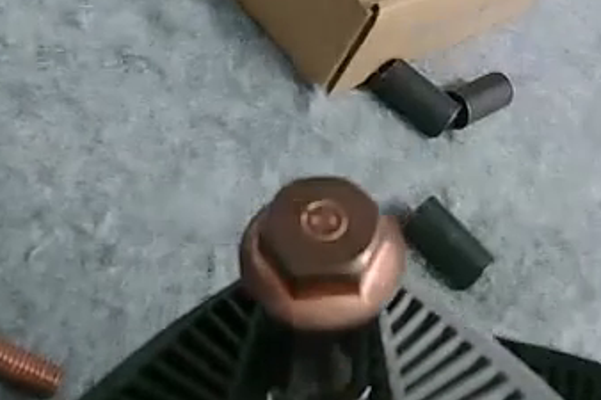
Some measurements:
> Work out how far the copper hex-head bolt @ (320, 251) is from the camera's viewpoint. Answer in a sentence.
The copper hex-head bolt @ (320, 251) lies at roughly 107 millimetres from the camera.
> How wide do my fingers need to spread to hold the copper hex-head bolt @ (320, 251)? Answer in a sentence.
The copper hex-head bolt @ (320, 251) is roughly 21 millimetres across.
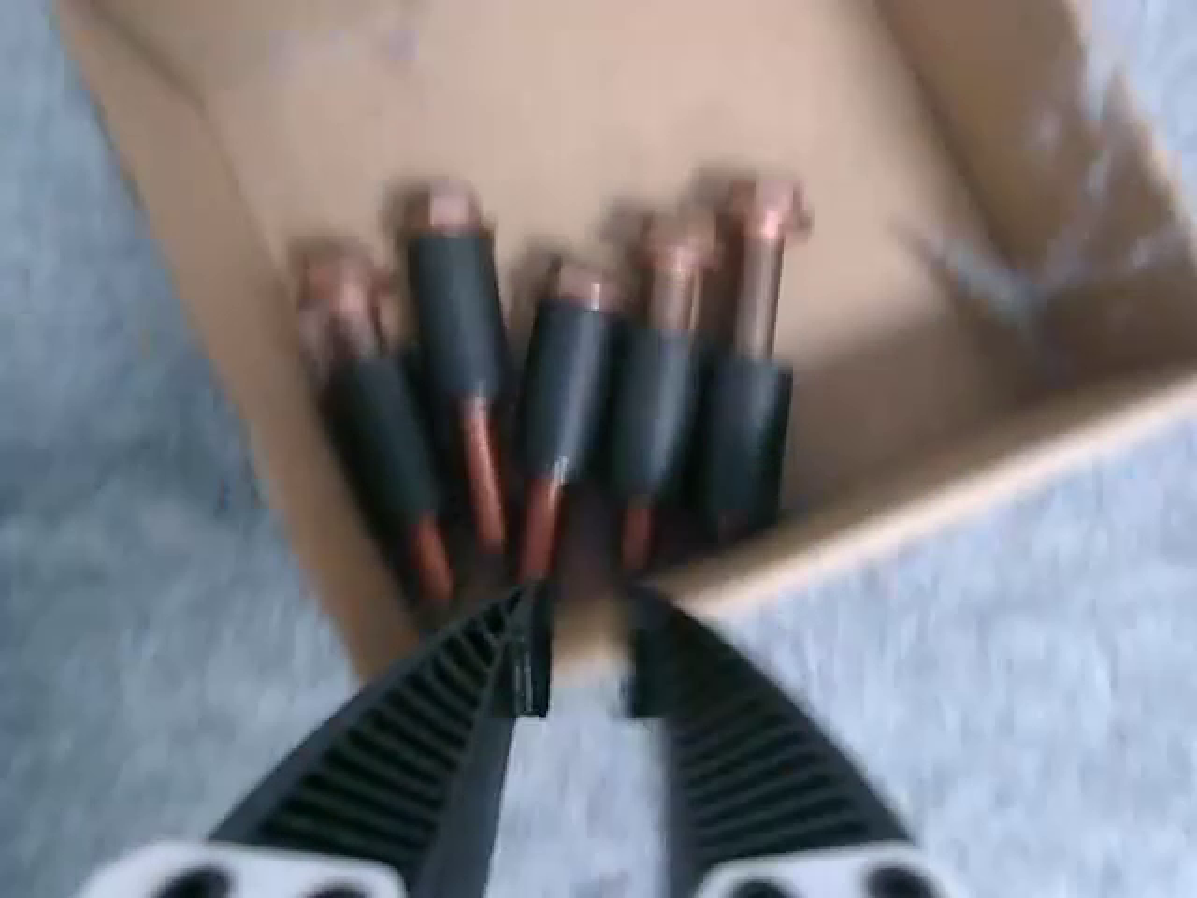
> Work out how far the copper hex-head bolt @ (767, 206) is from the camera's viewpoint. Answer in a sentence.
The copper hex-head bolt @ (767, 206) lies at roughly 179 millimetres from the camera.
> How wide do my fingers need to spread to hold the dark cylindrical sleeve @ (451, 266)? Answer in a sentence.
The dark cylindrical sleeve @ (451, 266) is roughly 18 millimetres across.
